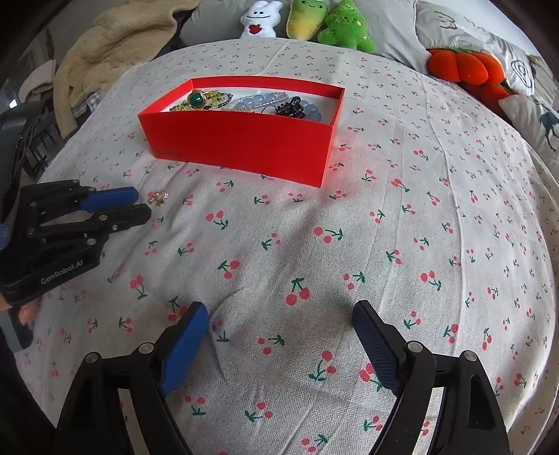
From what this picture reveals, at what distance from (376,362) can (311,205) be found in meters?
0.111

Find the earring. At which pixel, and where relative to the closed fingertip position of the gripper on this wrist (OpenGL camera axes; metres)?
[158, 197], offset (-0.107, 0.079, -0.033)

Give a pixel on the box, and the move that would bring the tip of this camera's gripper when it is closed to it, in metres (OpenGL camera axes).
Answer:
(244, 139), offset (-0.028, 0.115, -0.015)

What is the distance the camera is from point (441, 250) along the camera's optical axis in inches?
5.16

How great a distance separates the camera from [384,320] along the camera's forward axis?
0.110 metres

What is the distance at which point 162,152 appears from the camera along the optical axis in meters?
0.179

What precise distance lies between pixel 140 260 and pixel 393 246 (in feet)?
0.588

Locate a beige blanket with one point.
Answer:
[115, 42]

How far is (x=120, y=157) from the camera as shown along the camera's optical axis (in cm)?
18.8

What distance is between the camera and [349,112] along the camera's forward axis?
21.4 cm

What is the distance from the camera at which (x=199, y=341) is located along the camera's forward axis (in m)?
0.093

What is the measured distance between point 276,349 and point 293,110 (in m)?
0.168

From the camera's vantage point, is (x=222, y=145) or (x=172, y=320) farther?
(x=222, y=145)

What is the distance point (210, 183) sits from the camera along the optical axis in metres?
0.164

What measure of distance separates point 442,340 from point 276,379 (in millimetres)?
107

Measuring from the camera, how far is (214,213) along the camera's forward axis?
0.151m

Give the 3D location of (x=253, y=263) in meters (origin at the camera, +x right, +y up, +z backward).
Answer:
(-0.017, -0.011, -0.131)

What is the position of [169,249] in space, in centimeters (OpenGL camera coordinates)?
(-7.7, -0.2, -13.7)

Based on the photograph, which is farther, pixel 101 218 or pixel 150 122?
pixel 150 122

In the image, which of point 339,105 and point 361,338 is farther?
point 339,105
